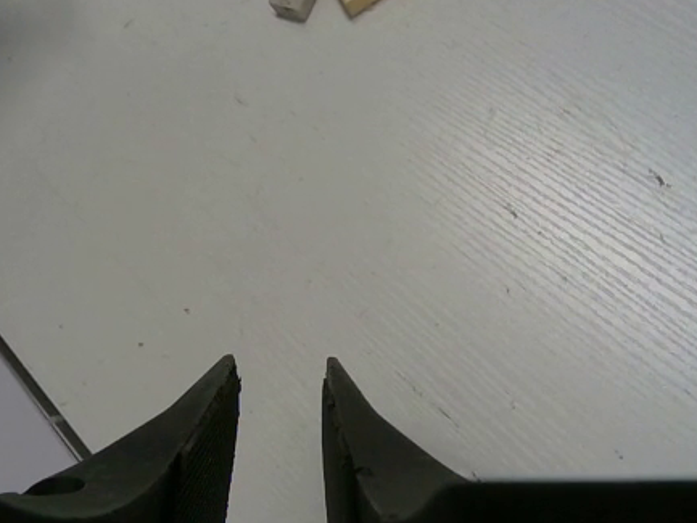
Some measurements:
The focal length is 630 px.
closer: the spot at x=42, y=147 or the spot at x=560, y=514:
The spot at x=560, y=514.
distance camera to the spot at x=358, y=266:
32 centimetres.
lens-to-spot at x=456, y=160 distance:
31 centimetres.
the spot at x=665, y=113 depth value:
29 centimetres.
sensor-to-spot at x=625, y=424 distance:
27 centimetres.
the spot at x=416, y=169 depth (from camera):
32 centimetres.
